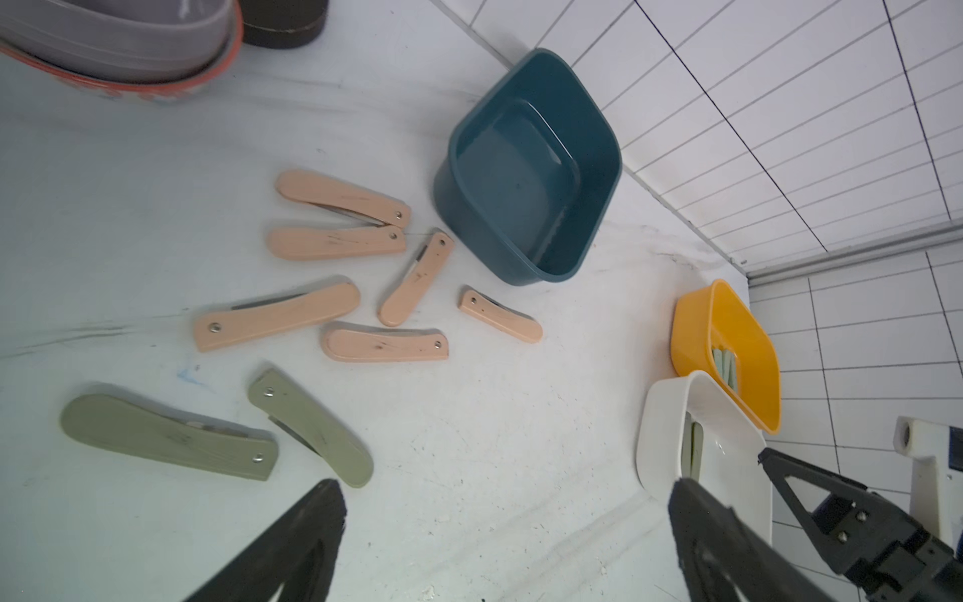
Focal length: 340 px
Q1. How far off are the gripper fingertips from the bowl @ (526, 178)? No need to be exact.
A1. 36 cm

